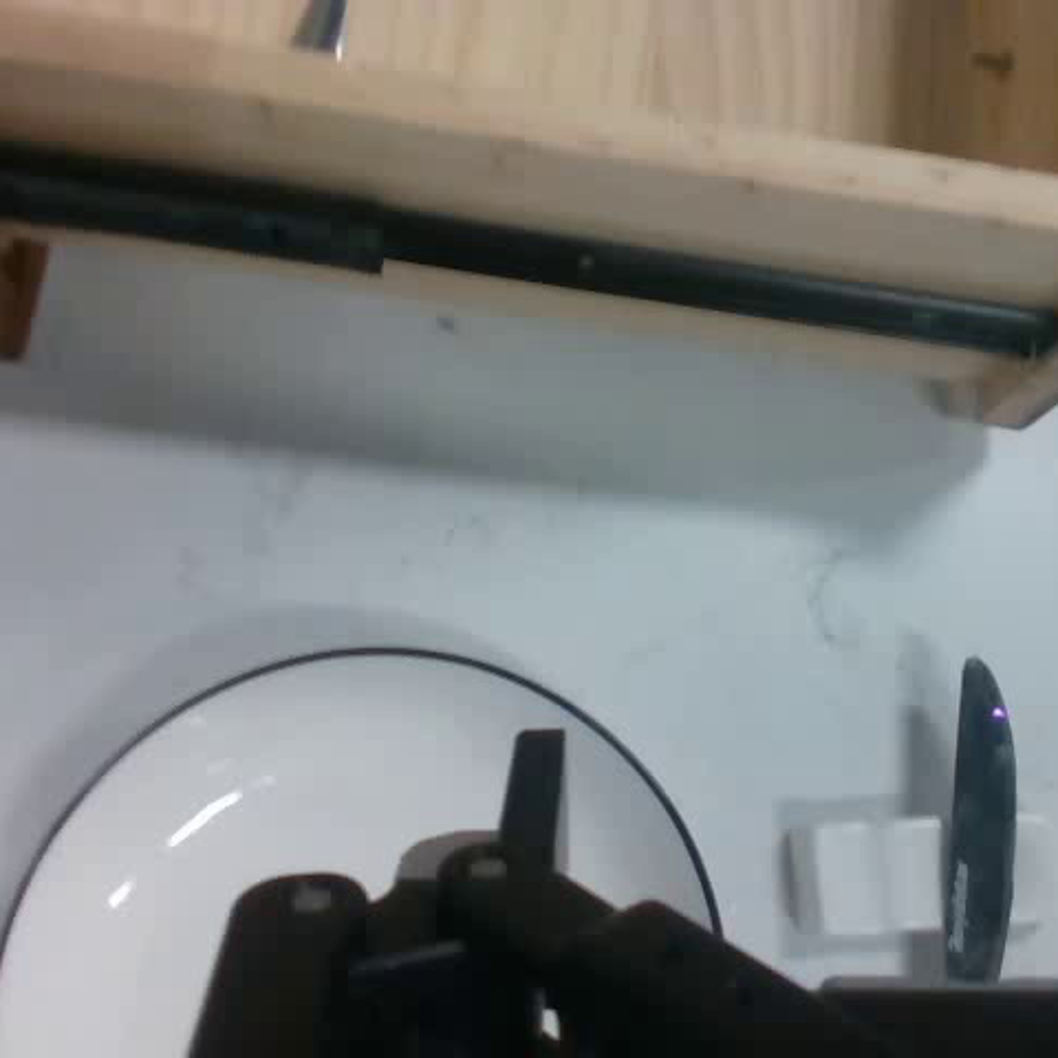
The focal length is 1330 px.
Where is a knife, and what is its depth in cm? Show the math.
Position in the image: (979, 854)
Edges: (952, 819), (1014, 822)
Size in pixels = sqrt((1014 - 952)^2 + (822 - 819)^2) = 62 px
Actual size: about 1.6 cm
Depth = focal length * actual size / size in pixels = 1330 * 1.6 / 62 = 34.3 cm
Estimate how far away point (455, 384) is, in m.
0.405
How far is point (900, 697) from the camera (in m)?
0.396
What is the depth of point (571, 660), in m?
0.384
